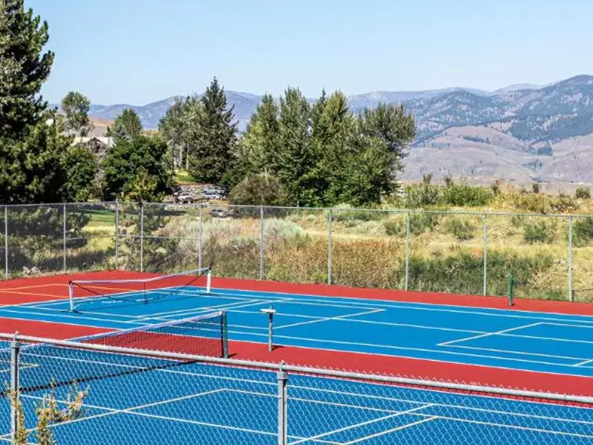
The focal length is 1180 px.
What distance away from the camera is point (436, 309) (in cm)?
3318

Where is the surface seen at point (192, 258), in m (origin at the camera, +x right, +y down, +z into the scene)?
(-3.67, 1.26, 41.55)

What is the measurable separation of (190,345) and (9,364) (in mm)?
3980

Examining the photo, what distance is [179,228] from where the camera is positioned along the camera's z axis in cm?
4204

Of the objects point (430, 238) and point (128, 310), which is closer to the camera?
point (128, 310)

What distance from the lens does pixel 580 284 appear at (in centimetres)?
3832

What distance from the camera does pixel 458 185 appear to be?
67.7 meters

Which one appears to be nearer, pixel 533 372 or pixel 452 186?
pixel 533 372

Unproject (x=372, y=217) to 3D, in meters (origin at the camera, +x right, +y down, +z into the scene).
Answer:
(3.57, -0.25, 56.35)

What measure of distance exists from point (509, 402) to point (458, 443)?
9.24 ft

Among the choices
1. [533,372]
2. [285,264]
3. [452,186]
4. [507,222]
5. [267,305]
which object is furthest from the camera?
[452,186]

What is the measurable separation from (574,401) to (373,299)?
89.5 feet

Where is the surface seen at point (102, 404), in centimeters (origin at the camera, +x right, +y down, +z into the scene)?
(-302, 283, 1823)

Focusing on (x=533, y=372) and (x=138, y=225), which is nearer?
(x=533, y=372)

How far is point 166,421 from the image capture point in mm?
17083

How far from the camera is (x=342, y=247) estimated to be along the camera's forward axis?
1593 inches

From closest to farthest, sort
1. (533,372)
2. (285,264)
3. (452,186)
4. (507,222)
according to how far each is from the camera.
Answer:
(533,372), (285,264), (507,222), (452,186)

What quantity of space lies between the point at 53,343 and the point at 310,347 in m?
15.5

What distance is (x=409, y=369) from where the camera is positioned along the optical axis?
23.0 m

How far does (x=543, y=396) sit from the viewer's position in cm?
825

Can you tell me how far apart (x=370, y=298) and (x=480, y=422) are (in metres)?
19.4

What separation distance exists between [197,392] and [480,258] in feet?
68.6

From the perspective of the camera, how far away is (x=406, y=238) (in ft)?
123
